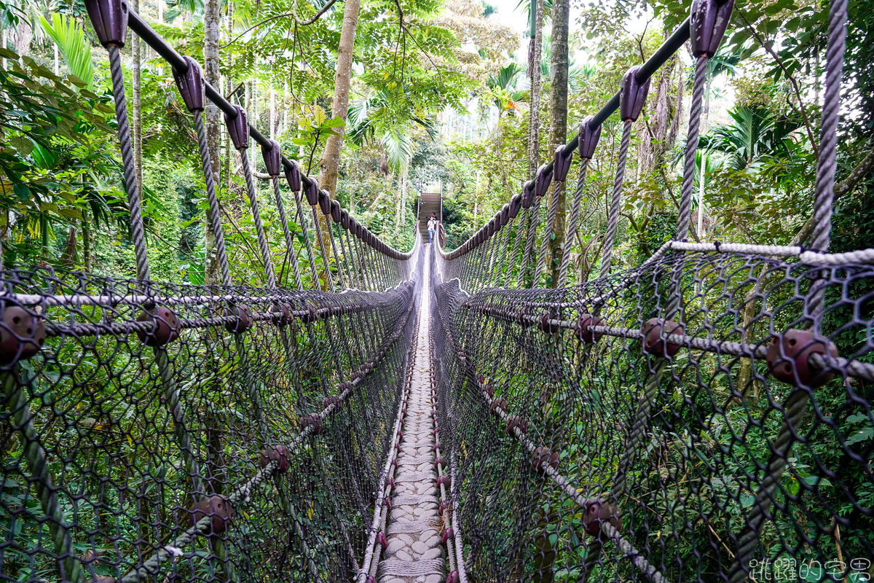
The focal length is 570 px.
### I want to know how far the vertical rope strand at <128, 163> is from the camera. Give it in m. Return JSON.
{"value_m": 1.79}

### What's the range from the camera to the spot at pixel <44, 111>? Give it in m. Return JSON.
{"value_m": 2.31}

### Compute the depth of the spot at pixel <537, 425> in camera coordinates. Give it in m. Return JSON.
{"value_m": 2.68}

